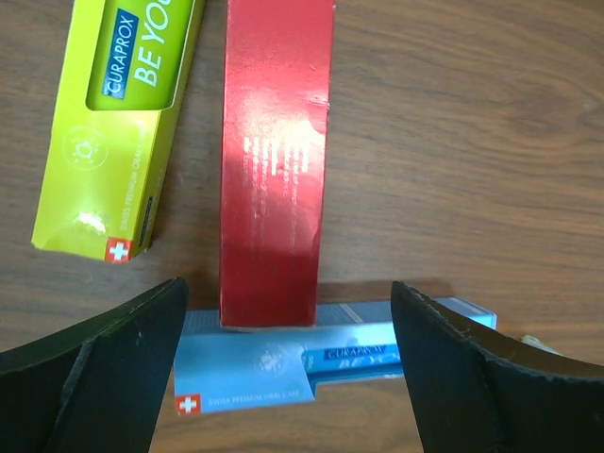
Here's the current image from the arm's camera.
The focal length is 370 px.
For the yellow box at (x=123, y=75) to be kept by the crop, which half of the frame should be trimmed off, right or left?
Right
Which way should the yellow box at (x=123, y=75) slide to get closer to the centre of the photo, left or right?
Right
